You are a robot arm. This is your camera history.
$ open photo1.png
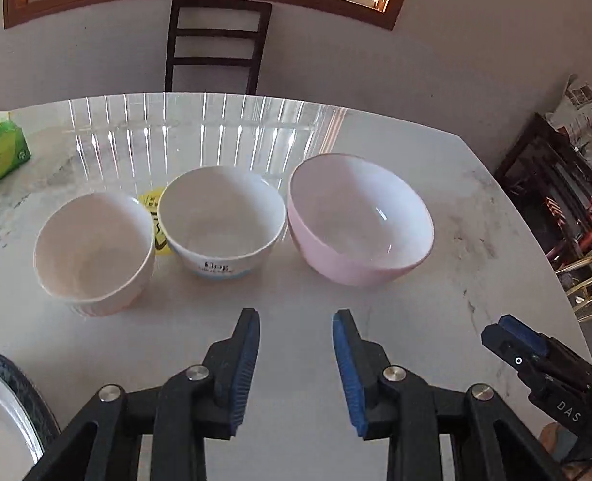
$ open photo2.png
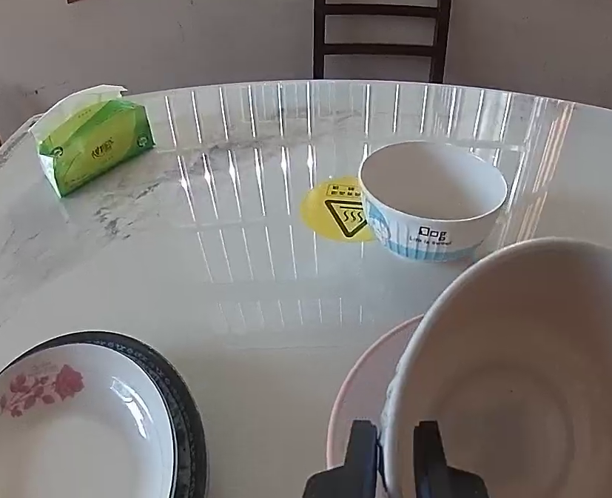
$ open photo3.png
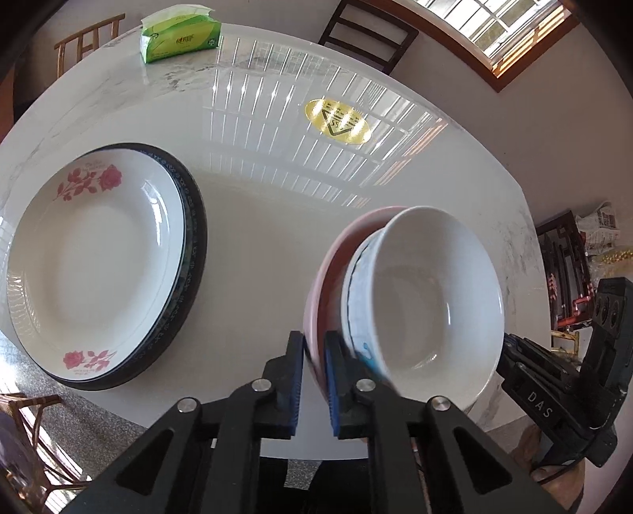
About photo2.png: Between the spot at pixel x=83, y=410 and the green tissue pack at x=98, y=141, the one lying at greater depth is the green tissue pack at x=98, y=141.
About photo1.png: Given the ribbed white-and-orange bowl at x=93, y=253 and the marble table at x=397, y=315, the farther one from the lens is the marble table.
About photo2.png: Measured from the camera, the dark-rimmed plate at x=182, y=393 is 24.7 centimeters away.
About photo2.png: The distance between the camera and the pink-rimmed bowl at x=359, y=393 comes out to 18.5 centimeters.
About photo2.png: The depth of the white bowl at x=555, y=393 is 13.9 centimeters.
